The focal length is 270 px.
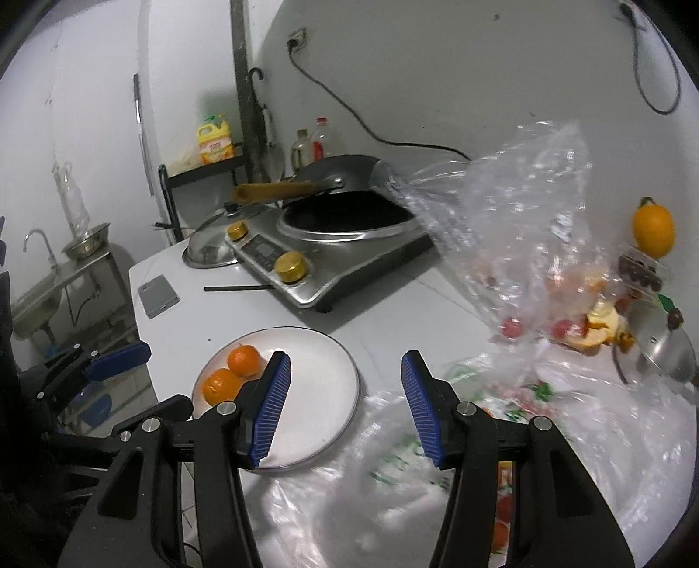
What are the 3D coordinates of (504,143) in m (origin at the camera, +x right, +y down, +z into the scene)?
(0.343, -0.307, 0.445)

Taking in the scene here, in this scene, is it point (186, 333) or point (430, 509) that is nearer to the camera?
point (430, 509)

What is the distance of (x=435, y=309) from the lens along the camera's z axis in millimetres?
372

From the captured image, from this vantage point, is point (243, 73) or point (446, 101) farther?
point (243, 73)

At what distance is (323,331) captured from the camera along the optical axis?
0.356 metres

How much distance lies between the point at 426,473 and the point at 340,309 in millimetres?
258

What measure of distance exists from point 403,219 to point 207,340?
0.353 m

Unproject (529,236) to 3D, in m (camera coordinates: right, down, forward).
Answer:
(0.222, -0.059, 0.266)

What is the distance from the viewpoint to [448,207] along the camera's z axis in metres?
0.403

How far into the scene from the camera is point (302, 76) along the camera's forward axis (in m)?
0.724

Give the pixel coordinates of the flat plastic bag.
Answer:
(590, 420)

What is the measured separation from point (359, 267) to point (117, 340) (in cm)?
158.4

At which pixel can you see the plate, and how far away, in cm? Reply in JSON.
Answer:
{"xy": [323, 376], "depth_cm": 27.8}

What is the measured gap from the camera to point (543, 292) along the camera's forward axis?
0.259 m

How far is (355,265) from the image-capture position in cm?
33.3

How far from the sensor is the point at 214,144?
2.911 ft

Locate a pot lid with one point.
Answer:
(664, 350)

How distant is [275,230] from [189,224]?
89.9 cm

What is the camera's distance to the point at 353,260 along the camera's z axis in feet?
1.128

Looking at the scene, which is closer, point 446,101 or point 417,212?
point 417,212
